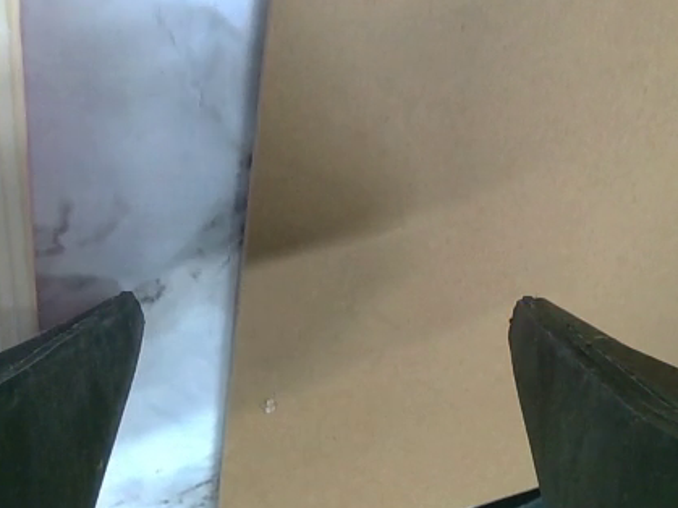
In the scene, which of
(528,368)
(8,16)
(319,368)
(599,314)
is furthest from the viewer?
(599,314)

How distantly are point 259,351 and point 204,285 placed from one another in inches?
1.20

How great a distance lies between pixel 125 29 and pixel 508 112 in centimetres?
10.0

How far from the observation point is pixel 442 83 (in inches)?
6.20

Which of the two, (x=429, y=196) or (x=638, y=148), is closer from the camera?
(x=429, y=196)

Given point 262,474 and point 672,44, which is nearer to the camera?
point 672,44

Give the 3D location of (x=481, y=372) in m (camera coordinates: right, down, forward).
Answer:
(0.052, 0.043, 0.232)

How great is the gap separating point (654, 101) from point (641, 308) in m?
0.095

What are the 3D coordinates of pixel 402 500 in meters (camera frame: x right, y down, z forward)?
(0.026, 0.101, 0.260)

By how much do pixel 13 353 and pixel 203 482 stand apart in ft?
0.379

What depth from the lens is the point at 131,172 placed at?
14.0cm

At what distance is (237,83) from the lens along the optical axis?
0.137 m

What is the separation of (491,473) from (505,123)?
0.169 metres

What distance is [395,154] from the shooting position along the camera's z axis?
164 mm

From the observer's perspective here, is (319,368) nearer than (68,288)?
No

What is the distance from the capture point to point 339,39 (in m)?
0.141

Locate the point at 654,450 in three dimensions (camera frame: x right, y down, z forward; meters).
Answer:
(0.040, 0.025, 0.079)

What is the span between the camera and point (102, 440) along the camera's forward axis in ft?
0.419

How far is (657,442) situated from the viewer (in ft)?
0.256

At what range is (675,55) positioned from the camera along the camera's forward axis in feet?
0.600

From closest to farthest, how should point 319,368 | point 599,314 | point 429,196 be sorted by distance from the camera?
point 429,196 → point 319,368 → point 599,314

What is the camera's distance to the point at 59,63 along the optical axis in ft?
0.399

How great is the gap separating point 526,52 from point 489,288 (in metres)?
0.078
